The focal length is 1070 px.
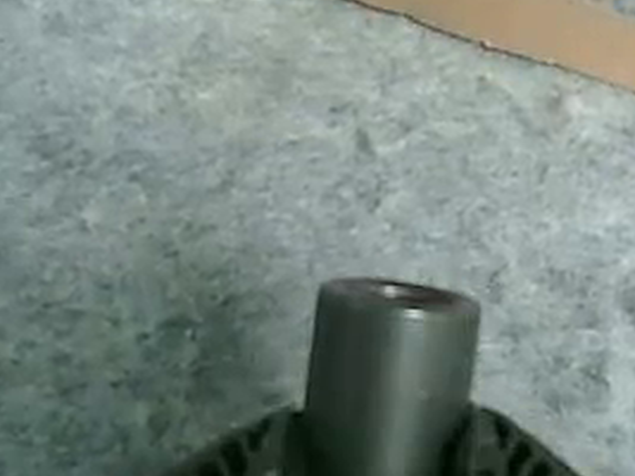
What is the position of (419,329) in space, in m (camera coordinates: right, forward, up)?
(0.011, 0.120, -0.010)

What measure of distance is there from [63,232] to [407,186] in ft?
0.23

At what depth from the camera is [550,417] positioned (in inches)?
7.78

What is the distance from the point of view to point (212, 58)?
0.24m

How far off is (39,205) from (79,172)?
0.01m

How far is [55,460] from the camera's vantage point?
0.623 feet

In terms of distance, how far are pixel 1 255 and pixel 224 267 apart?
4.2cm

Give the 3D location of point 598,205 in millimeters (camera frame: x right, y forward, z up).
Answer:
(60, 225, 7)

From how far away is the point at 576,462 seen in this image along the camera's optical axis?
0.633 ft

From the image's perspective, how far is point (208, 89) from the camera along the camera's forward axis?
0.778 feet

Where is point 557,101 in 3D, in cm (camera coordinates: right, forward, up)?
(5.5, 24.2, 3.1)

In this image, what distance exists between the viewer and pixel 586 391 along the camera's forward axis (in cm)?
20.1

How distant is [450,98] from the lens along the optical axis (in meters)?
0.24

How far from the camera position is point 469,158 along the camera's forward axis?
0.756 ft

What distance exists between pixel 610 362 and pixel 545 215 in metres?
0.04

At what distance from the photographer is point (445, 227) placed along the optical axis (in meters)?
0.22
